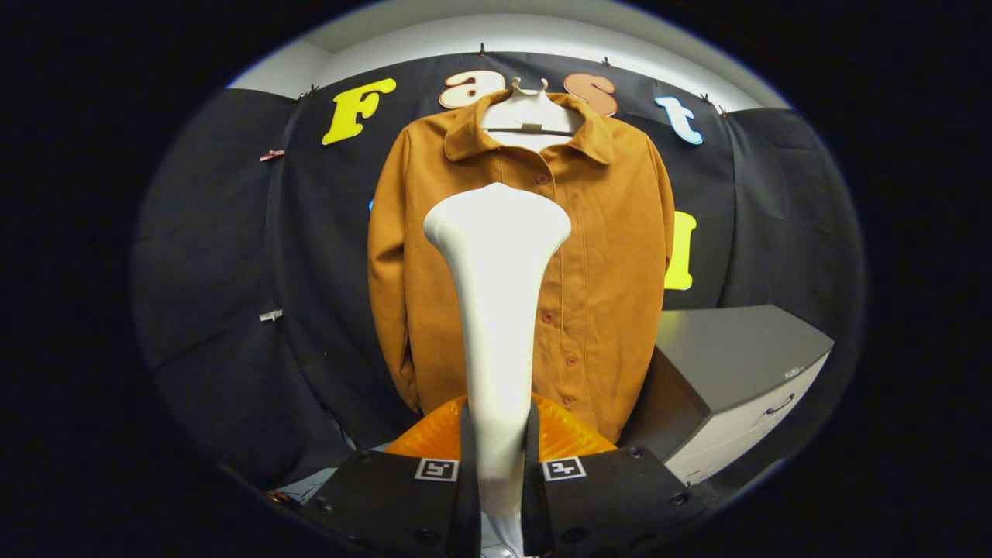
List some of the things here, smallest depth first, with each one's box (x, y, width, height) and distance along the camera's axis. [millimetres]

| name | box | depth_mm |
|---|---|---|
| white hanging mannequin | [480, 77, 104, 76] | 272 |
| brown button-up jacket | [368, 90, 306, 352] | 309 |
| yellow letter | [664, 211, 33, 79] | 744 |

